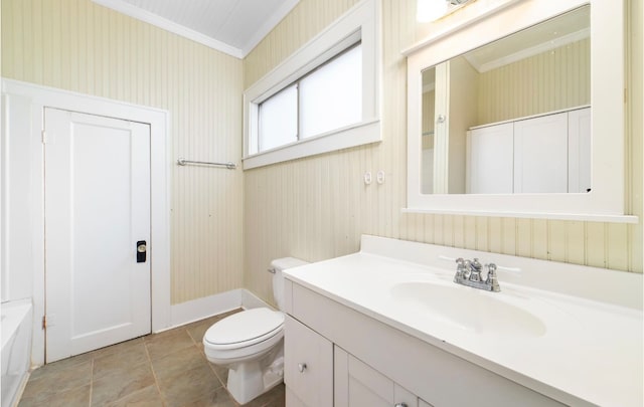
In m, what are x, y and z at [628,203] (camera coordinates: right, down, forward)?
(0.91, 0.00, 0.74)

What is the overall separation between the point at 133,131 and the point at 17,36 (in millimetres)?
807

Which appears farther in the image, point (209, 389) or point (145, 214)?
point (145, 214)

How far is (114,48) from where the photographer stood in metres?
2.00

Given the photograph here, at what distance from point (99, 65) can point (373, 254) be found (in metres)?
2.51

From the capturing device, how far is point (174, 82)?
2.29 metres

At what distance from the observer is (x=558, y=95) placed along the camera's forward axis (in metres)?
0.86

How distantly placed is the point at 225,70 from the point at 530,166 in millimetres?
2734

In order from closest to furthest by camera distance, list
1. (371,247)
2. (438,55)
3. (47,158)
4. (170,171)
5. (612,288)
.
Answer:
1. (612,288)
2. (438,55)
3. (371,247)
4. (47,158)
5. (170,171)

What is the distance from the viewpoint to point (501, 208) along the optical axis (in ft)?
3.12

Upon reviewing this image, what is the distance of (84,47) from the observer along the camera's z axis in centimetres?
189

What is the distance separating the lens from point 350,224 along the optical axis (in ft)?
5.08

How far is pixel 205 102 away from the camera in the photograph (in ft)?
8.09

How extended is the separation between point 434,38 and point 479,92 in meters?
0.32

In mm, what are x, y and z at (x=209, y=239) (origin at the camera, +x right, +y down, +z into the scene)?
(-1125, 363, 2492)

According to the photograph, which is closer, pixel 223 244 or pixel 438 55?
pixel 438 55

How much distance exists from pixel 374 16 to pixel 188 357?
2558mm

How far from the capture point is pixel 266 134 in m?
2.56

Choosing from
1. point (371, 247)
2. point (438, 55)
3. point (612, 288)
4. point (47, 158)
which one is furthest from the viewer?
point (47, 158)

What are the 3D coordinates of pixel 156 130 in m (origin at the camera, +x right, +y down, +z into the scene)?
(-1.45, -0.64, 2.18)

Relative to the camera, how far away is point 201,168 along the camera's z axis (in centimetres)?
244

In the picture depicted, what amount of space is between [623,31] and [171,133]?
273 cm

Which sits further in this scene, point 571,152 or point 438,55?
point 438,55
